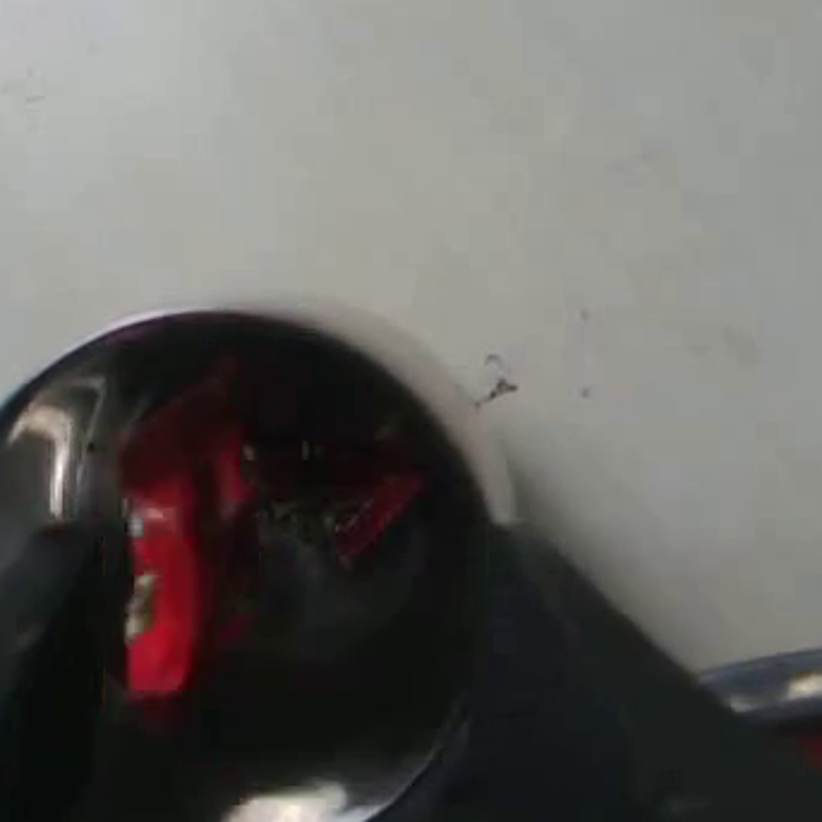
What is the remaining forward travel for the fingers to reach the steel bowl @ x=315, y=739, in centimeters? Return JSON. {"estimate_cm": 2.3}
